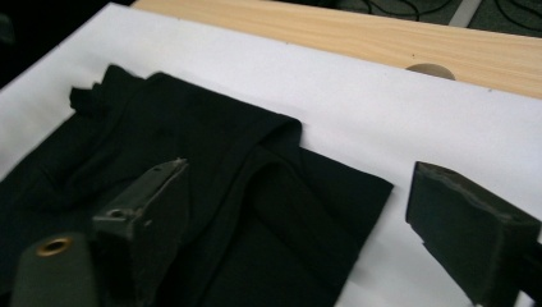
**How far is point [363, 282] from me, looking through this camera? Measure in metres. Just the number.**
0.172

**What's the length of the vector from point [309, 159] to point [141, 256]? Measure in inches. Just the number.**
6.6

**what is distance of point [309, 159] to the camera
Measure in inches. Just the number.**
8.6

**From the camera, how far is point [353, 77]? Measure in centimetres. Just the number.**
26.3

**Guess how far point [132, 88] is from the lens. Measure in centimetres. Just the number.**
33.0

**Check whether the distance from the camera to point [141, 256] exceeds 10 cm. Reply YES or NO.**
NO

